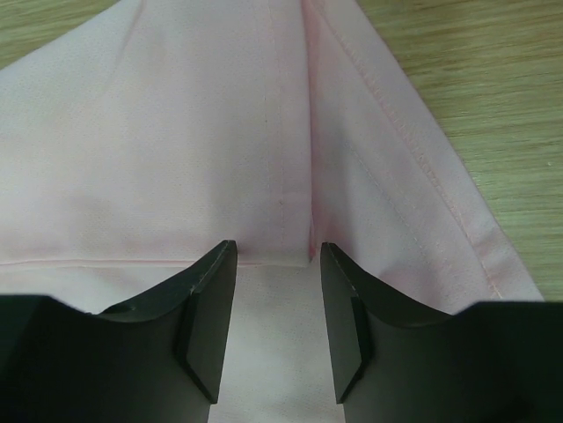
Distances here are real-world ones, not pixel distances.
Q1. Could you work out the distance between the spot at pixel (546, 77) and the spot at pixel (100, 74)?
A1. Somewhere around 7.4 inches.

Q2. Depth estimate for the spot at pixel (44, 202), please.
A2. 7.1 inches from the camera.

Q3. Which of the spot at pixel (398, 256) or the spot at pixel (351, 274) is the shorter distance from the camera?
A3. The spot at pixel (351, 274) sits closer.

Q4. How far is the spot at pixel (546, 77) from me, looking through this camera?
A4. The camera is 5.0 inches from the spot at pixel (546, 77).

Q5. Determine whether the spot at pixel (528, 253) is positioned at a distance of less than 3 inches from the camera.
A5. no

